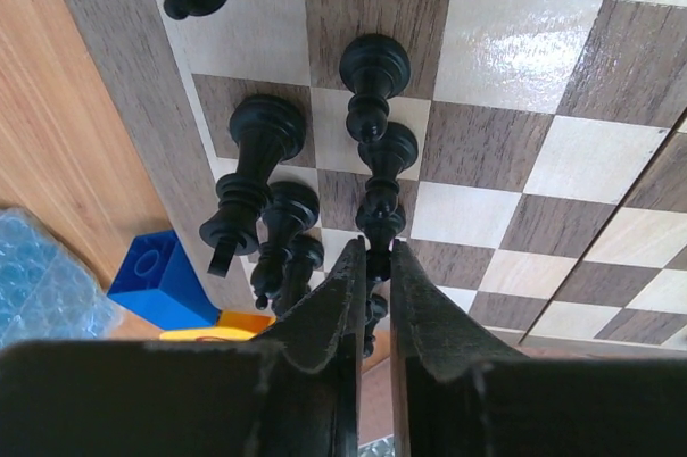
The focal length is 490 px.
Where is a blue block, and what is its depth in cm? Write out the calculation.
Location: (156, 287)
Edges: (126, 256), (218, 309)
Apparent size = √((218 − 126)² + (309 − 256)²) = 106 px
True size ≈ 4.8 cm
Distance from the camera = focal length × true size ÷ apparent size = 490 × 4.8 ÷ 106 = 22.2 cm
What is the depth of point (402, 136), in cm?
12.4
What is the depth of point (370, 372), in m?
0.31
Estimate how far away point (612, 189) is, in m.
0.14
